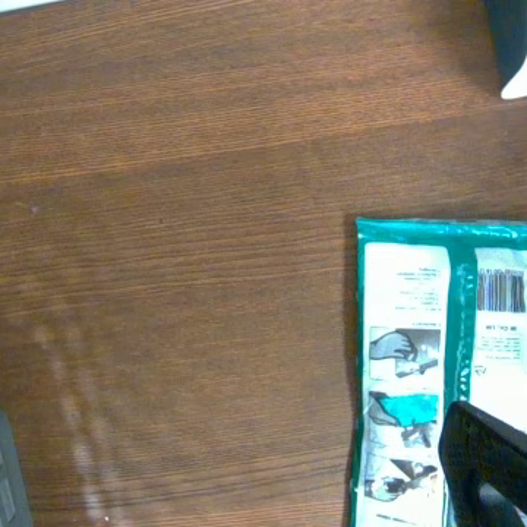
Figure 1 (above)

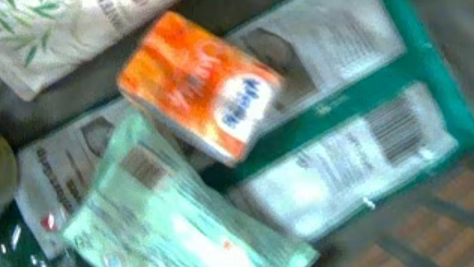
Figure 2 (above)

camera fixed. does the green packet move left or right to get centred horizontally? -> Right.
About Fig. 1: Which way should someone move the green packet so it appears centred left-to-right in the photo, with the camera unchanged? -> Left.
